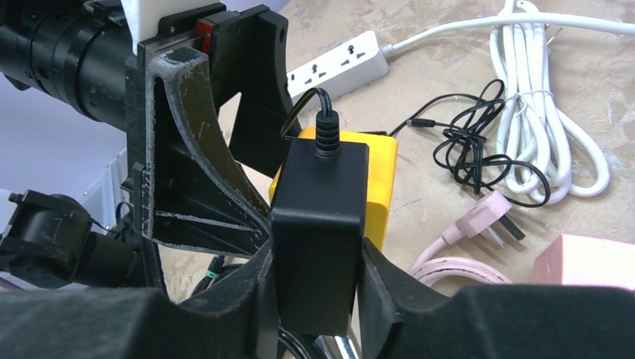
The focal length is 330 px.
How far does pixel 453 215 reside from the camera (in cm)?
25.8

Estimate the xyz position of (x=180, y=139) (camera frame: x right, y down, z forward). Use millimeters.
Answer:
(-58, -18, 130)

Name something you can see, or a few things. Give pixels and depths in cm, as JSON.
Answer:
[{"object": "black plug", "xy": [319, 224], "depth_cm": 9.9}]

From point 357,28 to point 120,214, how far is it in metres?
0.460

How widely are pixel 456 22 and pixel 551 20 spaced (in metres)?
0.103

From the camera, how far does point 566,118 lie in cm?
23.1

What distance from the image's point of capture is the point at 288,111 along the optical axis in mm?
200

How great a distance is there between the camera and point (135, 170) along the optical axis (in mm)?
137

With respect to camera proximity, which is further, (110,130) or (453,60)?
(110,130)

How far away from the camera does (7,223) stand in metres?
0.312

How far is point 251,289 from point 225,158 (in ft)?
0.242

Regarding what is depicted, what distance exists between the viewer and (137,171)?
13.7 cm

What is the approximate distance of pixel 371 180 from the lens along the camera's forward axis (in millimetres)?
159

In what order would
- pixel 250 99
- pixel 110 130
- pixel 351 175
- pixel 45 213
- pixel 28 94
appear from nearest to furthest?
pixel 351 175, pixel 250 99, pixel 45 213, pixel 28 94, pixel 110 130

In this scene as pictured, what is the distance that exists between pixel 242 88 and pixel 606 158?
0.823 ft

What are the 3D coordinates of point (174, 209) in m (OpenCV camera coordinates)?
(-0.071, 0.012, 0.154)

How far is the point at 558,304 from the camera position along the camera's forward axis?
0.032 meters

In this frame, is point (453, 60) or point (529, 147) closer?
point (529, 147)
